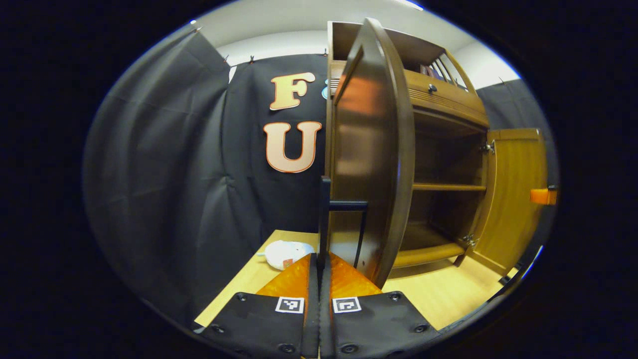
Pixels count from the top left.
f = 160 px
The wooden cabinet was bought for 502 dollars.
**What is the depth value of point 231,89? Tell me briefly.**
Around 826 mm.

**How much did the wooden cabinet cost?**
502 dollars

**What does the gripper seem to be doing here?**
It seems to be opening or closing a door of the wooden furniture.

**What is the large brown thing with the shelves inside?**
It is a wooden cabinet with its doors open.

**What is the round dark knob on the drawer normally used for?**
It is normally used for pulling the drawer open.

